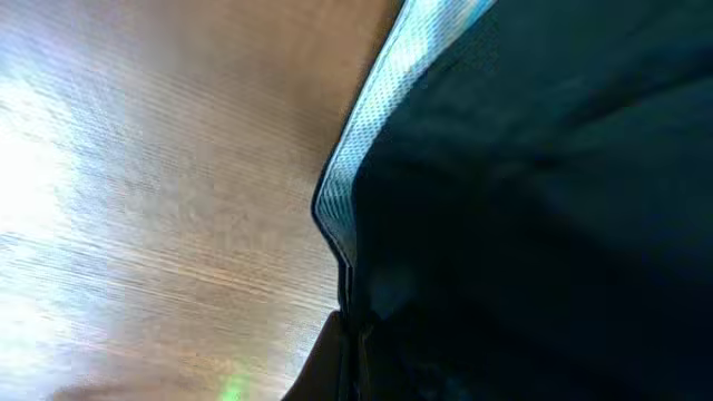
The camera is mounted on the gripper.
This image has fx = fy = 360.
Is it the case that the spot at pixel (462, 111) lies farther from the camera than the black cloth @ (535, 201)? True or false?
False
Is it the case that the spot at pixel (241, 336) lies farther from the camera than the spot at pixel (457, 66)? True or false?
True
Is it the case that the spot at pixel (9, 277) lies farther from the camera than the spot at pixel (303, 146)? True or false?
True
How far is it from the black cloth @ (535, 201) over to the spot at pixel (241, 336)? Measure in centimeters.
From the black cloth @ (535, 201) to the spot at pixel (241, 336) it is 14.5 cm.
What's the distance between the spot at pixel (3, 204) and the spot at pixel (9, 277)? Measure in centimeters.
The distance separating the spot at pixel (3, 204) and the spot at pixel (9, 277) is roughly 3.7 cm.
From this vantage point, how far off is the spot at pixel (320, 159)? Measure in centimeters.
From the viewpoint of this photo, the spot at pixel (320, 159) is 12.8 cm away.
